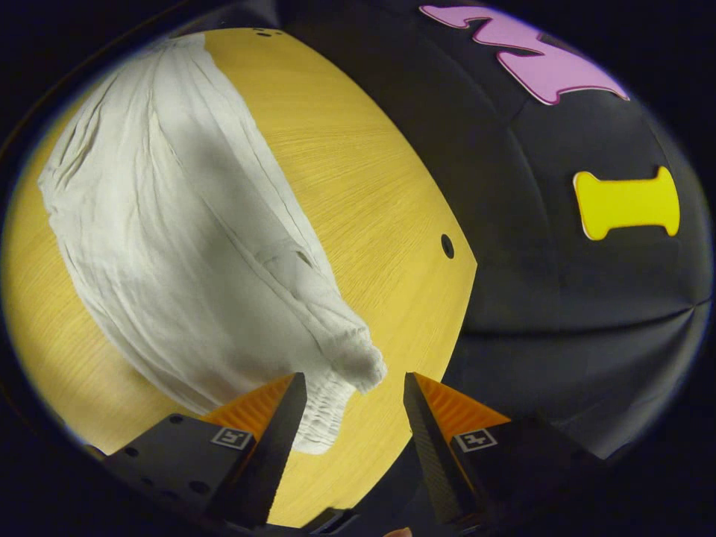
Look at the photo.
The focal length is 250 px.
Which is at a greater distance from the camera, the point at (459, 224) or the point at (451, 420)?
The point at (459, 224)

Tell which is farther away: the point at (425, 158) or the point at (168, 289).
The point at (425, 158)

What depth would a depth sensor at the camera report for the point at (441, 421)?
Approx. 8.0 centimeters

